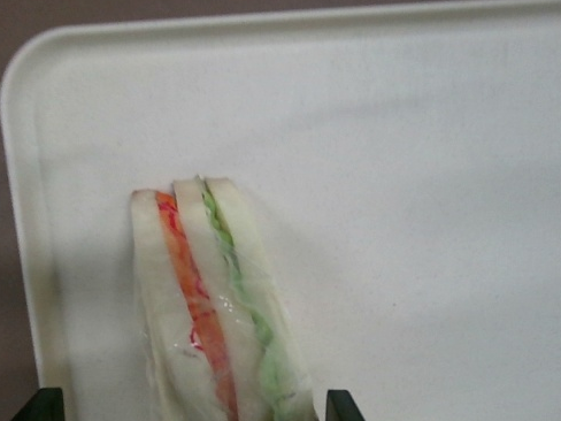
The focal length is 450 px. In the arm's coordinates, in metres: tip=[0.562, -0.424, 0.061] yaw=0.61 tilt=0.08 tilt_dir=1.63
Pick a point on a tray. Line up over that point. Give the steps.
Tray: at (406, 146)
Where the gripper would land: (198, 396)
Offset right in the image ≈ 0.099 m
Offset up in the image ≈ 0.098 m
Image right, in the arm's axes = (cos(yaw), sin(yaw)) = (cos(0.61), sin(0.61)) = (0.820, 0.573)
Image up, in the arm's axes = (-sin(yaw), cos(yaw)) = (-0.573, 0.820)
Move = offset right × image right + offset up × image up = 0.099 × (0.820, 0.573) + 0.098 × (-0.573, 0.820) = (0.025, 0.137) m
Target = tip + move = (0.562, -0.424) + (0.025, 0.137) = (0.587, -0.287) m
Length of the move = √(0.025² + 0.137²) = 0.139 m
Lined up before moving (within 0.02 m)? 0.139 ≥ 0.02, so no
